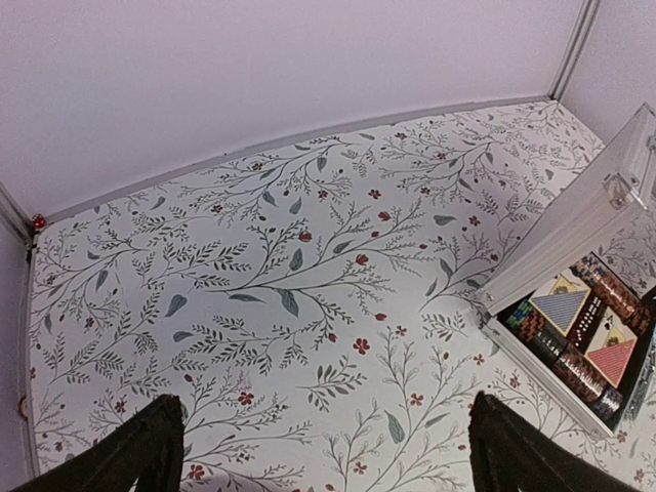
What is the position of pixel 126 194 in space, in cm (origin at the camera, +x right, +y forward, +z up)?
(-29.8, 46.4, 7.1)

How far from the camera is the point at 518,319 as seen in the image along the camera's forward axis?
1.053 ft

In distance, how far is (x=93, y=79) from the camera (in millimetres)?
347

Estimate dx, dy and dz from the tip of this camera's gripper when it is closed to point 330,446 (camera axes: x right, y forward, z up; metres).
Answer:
(0.005, 0.193, -0.139)

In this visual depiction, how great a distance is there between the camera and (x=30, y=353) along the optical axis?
0.31m

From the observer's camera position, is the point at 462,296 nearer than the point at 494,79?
Yes

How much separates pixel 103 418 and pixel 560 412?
1.615 feet

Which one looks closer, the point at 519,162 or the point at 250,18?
the point at 250,18

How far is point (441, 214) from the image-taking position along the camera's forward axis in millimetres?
451

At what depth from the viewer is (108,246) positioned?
41.0cm

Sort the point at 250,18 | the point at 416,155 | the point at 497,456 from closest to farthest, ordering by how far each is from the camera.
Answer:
the point at 497,456 → the point at 250,18 → the point at 416,155

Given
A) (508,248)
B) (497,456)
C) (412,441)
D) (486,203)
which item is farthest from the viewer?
(486,203)

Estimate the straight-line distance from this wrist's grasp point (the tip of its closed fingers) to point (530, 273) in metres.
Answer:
0.24

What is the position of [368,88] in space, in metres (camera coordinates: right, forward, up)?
(0.072, 0.541, 0.254)

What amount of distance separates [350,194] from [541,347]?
1.005 ft

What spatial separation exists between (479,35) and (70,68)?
651 mm

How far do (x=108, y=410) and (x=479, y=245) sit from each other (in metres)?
0.48

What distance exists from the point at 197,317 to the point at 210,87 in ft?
1.00

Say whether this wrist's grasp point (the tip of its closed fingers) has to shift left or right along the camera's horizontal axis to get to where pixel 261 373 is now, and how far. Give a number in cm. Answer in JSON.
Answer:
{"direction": "left", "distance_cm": 6.3}

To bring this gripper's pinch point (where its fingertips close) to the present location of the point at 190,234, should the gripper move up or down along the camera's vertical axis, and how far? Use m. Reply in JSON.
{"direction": "up", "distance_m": 0.061}

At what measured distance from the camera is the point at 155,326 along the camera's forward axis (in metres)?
0.35

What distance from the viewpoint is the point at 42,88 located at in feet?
1.04

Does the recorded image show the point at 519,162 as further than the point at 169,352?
Yes

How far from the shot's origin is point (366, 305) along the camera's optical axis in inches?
14.68

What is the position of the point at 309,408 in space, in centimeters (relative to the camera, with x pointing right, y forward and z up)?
(-1.5, 30.8, -16.0)

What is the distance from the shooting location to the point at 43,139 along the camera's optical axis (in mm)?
367

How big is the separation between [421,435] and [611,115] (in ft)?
2.69
